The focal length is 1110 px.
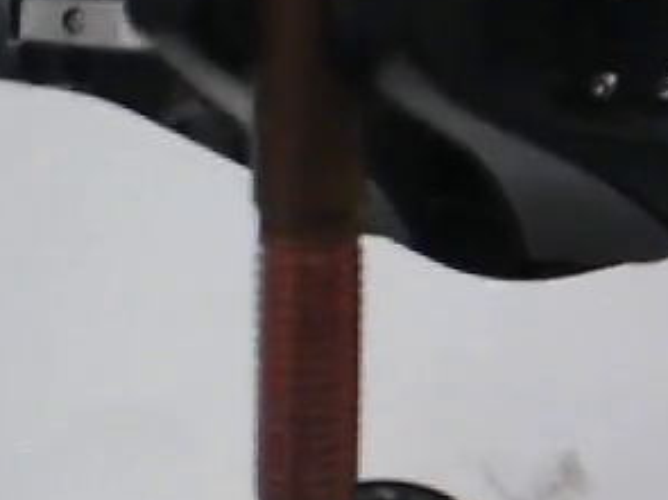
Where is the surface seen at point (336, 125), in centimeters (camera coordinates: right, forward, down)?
(0.0, 8.6, -1.0)

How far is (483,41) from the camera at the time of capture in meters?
0.097

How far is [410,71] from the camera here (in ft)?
0.289

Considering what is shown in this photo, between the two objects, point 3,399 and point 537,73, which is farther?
point 3,399

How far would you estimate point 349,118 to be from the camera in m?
0.087

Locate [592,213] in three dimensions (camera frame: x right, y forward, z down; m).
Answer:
(0.030, 0.128, -0.004)

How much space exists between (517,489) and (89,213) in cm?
31.7

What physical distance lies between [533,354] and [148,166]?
260 mm

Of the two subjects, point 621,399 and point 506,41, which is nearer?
point 506,41

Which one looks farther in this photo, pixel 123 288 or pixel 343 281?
pixel 123 288

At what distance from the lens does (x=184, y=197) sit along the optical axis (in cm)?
69.1

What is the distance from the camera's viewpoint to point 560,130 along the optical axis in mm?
113

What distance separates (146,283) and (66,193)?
75mm

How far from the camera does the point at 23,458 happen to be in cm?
75.4

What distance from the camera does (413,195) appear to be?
14.5 cm

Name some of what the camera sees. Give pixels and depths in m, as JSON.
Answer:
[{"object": "copper bolt", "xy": [309, 390], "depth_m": 0.088}]

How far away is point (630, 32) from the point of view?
0.425 ft
